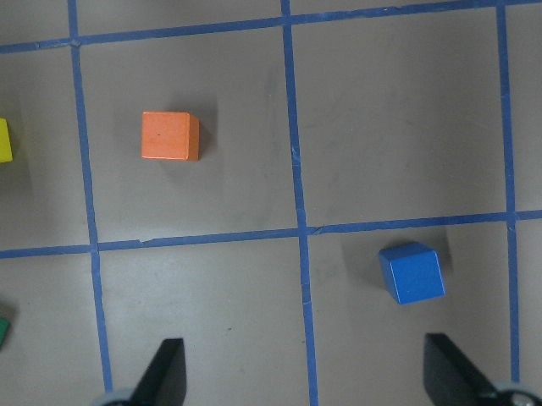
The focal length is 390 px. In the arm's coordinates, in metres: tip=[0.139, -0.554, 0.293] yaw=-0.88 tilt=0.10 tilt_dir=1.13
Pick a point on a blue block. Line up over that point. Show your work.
Blue block: pixel (411, 268)
Spot straight below the gripper: (294, 251)
Gap right in the image ≈ 0.119 m
Gap up in the image ≈ -0.013 m
Image right, in the arm's axes = (cos(yaw), sin(yaw)) = (cos(-0.88), sin(-0.88)) = (0.637, -0.771)
Image up, in the arm's axes = (-sin(yaw), cos(yaw)) = (0.771, 0.637)
Move = gap right · image right + gap up · image up = 0.119 · (0.637, -0.771) + (-0.013) · (0.771, 0.637) = (0.066, -0.100) m
Goal = tip + move = (0.139, -0.554) + (0.066, -0.100) = (0.205, -0.654) m
Length of the move = √(0.066² + (-0.100)²) = 0.120 m
Lined up already (within 0.02 m)? 0.120 ≥ 0.02, so no
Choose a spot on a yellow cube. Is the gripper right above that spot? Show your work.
Yellow cube: pixel (6, 156)
Spot straight below the gripper: (294, 251)
Gap right in the image ≈ -0.328 m
Gap up in the image ≈ 0.114 m
Image right, in the arm's axes = (cos(yaw), sin(yaw)) = (cos(-0.88), sin(-0.88)) = (0.637, -0.771)
Image up, in the arm's axes = (-sin(yaw), cos(yaw)) = (0.771, 0.637)
Move = gap right · image right + gap up · image up = -0.328 · (0.637, -0.771) + 0.114 · (0.771, 0.637) = (-0.121, 0.326) m
Goal = tip + move = (0.139, -0.554) + (-0.121, 0.326) = (0.018, -0.228) m
Length of the move = √((-0.121)² + 0.326²) = 0.348 m
Lined up (within 0.02 m)? 0.348 ≥ 0.02, so no
